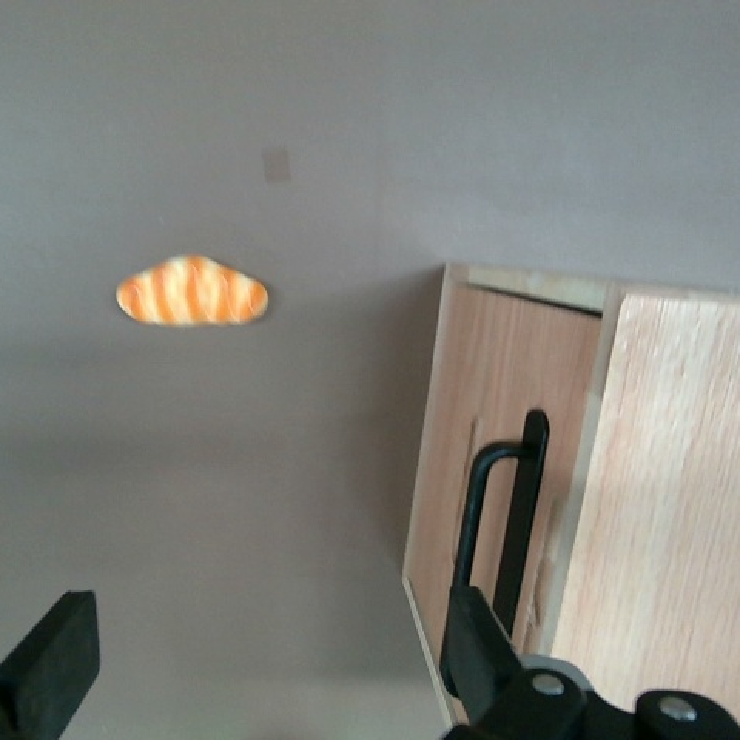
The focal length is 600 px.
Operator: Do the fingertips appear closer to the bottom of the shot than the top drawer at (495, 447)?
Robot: Yes.
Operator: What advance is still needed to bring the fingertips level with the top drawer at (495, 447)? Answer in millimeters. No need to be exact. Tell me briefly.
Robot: Around 172 millimeters to go.
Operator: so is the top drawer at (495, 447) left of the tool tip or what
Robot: no
